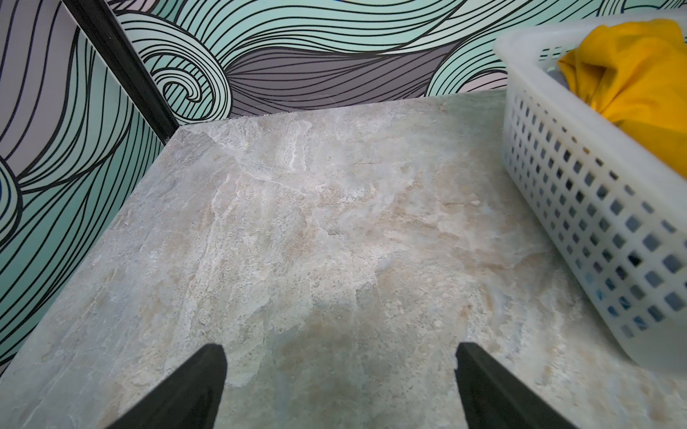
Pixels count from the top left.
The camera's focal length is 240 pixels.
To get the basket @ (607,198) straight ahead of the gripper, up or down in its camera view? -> Up
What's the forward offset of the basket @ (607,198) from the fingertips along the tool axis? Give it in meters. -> 0.053 meters
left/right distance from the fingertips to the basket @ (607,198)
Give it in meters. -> Right: 0.139 meters
